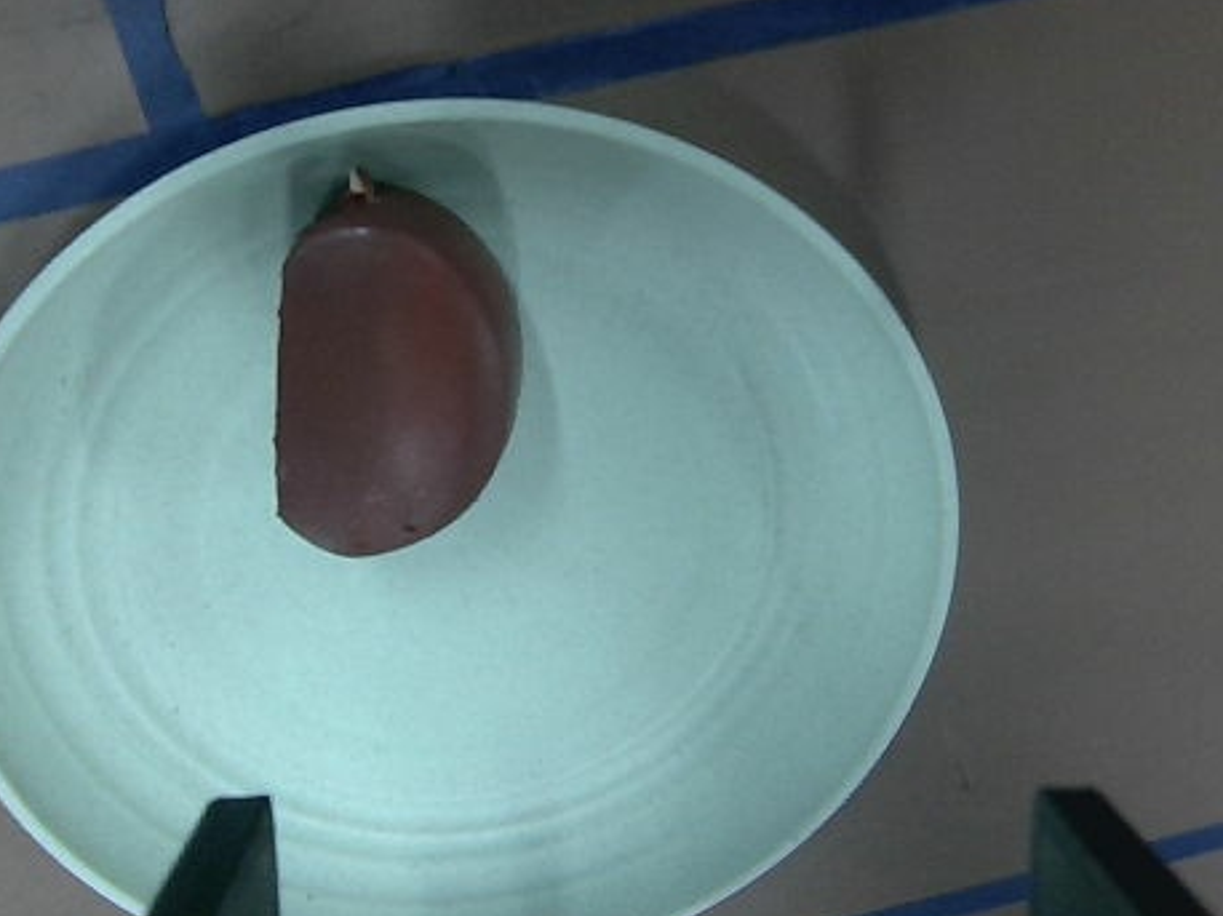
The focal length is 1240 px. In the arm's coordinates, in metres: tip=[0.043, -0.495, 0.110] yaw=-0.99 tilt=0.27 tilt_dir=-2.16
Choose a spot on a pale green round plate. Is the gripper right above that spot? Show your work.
Pale green round plate: pixel (546, 727)
Going straight down, the gripper lands at: (555, 476)
Gap right in the image ≈ -0.003 m
Gap up in the image ≈ -0.064 m
Image right, in the arm's axes = (cos(yaw), sin(yaw)) = (cos(-0.99), sin(-0.99)) = (0.549, -0.836)
Image up, in the arm's axes = (-sin(yaw), cos(yaw)) = (0.836, 0.549)
Move = gap right × image right + gap up × image up = -0.003 × (0.549, -0.836) + (-0.064) × (0.836, 0.549) = (-0.055, -0.033) m
Target = tip + move = (0.043, -0.495) + (-0.055, -0.033) = (-0.012, -0.528) m
Distance to move = √((-0.055)² + (-0.033)²) = 0.064 m
Lined up (within 0.02 m)? 0.064 ≥ 0.02, so no
